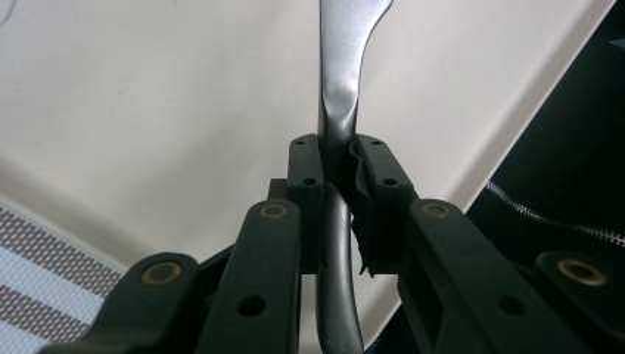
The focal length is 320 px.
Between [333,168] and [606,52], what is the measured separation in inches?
9.87

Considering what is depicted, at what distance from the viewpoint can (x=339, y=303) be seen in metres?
0.114

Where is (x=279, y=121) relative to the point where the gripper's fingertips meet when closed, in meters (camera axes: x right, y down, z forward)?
(-0.020, -0.020, 0.037)

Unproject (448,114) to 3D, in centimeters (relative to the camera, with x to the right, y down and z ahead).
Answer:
(7.8, -3.6, 18.3)

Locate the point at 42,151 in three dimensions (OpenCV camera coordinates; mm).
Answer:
(-96, -9, 113)

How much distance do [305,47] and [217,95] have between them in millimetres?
46

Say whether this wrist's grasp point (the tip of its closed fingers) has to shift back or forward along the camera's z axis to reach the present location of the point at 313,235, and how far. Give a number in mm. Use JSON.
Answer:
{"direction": "back", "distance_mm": 27}

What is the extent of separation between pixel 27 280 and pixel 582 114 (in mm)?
325

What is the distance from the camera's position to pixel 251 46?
13.6 cm

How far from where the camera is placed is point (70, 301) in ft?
0.409

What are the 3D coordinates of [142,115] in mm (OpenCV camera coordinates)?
(-66, -24, 124)

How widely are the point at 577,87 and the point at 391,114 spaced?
0.152 m

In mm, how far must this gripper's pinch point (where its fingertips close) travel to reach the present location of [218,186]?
55

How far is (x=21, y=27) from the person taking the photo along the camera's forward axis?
0.106 meters

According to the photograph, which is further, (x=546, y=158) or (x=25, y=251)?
(x=546, y=158)

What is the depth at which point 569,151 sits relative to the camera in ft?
0.732

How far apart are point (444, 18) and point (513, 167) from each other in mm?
104

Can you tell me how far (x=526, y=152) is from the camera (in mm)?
208

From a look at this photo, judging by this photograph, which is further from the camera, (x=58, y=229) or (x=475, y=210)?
(x=475, y=210)

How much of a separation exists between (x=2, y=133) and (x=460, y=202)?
209mm

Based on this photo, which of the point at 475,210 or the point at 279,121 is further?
the point at 475,210

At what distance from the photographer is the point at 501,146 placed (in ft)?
0.632

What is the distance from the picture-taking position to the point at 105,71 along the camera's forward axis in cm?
11.7

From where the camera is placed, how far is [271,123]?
144 mm

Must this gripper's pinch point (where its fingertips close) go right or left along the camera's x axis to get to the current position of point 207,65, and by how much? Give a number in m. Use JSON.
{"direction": "left", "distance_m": 0.048}
